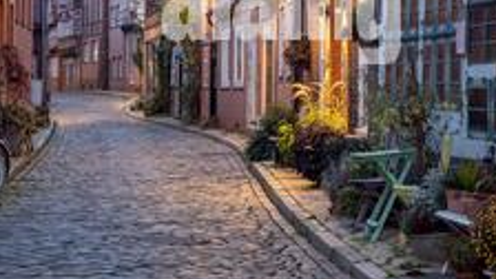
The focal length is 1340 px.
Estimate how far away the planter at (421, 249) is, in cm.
1052.3
